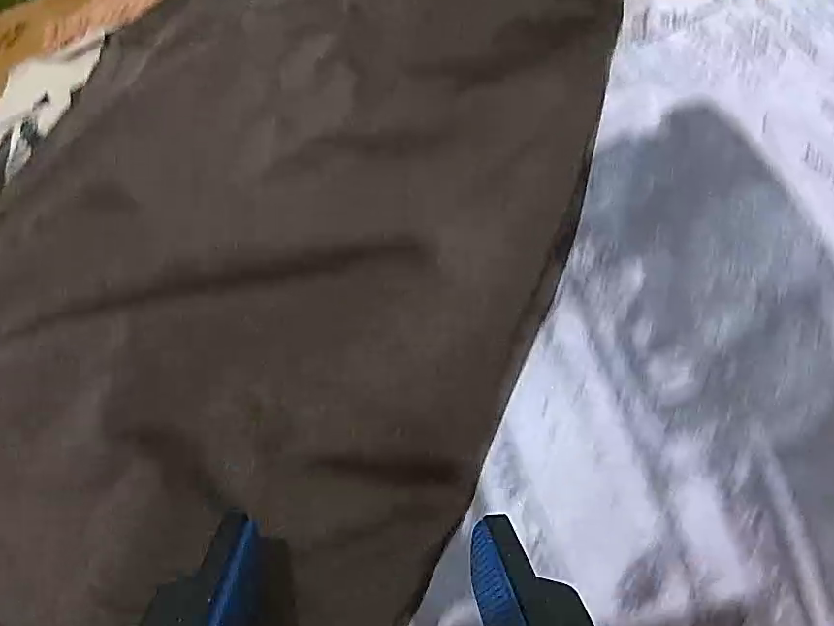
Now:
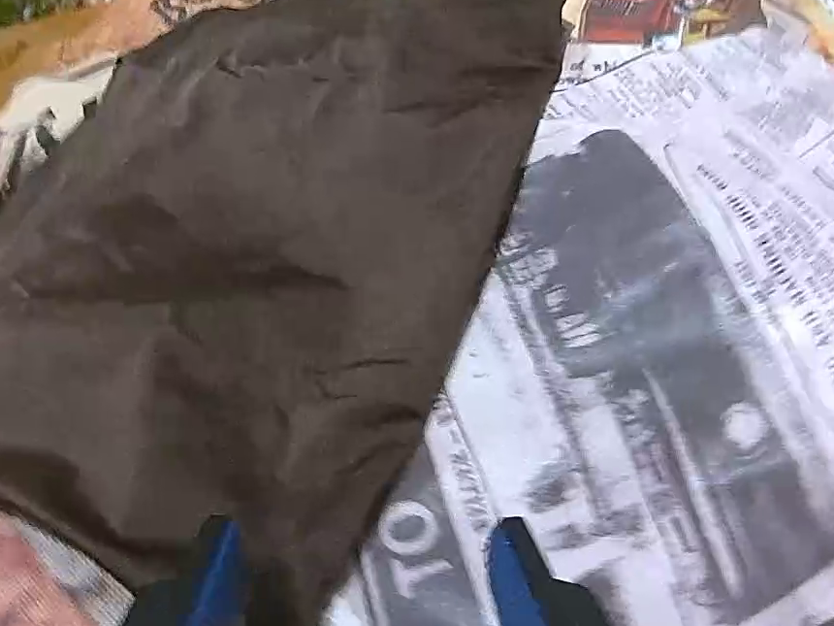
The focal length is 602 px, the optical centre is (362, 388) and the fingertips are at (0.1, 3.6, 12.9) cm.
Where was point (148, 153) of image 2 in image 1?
[144, 137]
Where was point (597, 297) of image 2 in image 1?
[695, 329]
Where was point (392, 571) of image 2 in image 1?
out of view
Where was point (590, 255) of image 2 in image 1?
[683, 271]
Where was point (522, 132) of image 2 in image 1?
[582, 97]
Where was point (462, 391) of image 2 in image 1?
[534, 453]
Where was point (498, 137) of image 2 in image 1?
[553, 101]
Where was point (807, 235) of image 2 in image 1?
out of view
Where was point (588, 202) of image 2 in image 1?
[676, 197]
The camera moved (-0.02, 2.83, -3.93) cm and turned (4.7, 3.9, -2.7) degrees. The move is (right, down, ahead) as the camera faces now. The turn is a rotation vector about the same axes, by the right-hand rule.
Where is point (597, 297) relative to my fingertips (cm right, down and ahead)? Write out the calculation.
Match in image 1: (695, 329)
Lens distortion: large, but it has little effect on this depth
With the camera's turn undone = (695, 329) rotated by (-4.7, -3.9, 2.7) degrees = (643, 394)
Shift in y = 394 - 297 = 97 px
Pixels from centre = 394 - 388 = 6 px
Depth = (focal length · move down - pixels from centre · move ahead) / shift = (602 · 2.83 - 6 · (-3.93)) / 97 = (1703.66 - (-23.58)) / 97 = 1727.24 / 97 = 17.8 cm
Right of the camera ≈ 7.4 cm
Down from the camera ≈ -2.9 cm
Offset = (right, down, depth) - fingertips = (7.4, -2.9, 17.8) - (0.1, 3.6, 12.9) = (7.3, -6.5, 4.9) cm
Is that point where the fingertips would close? no
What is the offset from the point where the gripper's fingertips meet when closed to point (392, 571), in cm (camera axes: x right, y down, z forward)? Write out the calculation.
Match in image 1: out of view, so can't triangulate
Estimated depth ≈ 14.9 cm
Right of the camera ≈ 0.8 cm
Down from the camera ≈ 4.7 cm
Offset = (right, down, depth) - fingertips = (0.8, 4.7, 14.9) - (0.1, 3.6, 12.9) = (0.7, 1.1, 2.0) cm
Is that point where the fingertips would close? no
